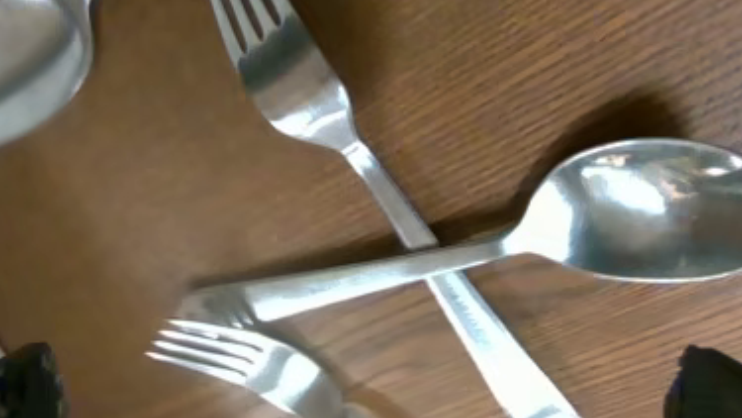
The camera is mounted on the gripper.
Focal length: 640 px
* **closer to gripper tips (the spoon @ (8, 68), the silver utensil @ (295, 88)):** the silver utensil
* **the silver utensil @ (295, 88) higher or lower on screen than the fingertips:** higher
